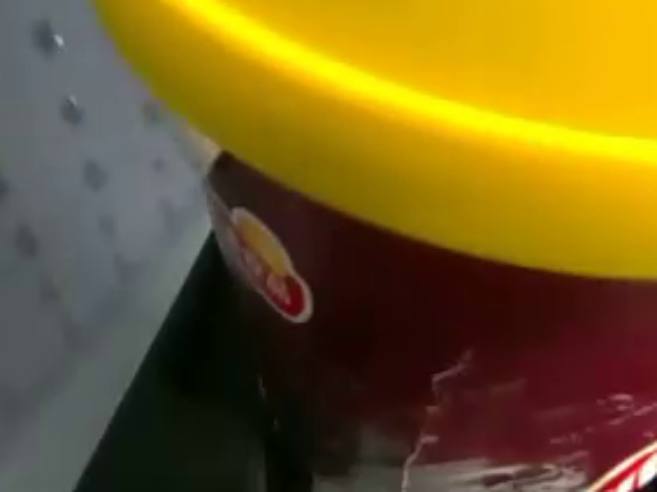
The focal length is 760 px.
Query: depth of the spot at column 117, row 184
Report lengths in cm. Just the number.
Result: 23.3
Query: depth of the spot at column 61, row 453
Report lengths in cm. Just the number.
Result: 23.6
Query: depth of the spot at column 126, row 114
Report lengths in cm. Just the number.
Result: 22.2
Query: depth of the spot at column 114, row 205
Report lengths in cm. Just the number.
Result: 23.8
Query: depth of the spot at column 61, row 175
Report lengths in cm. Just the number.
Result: 20.8
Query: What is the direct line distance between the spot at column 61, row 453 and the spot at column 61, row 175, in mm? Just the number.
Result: 86
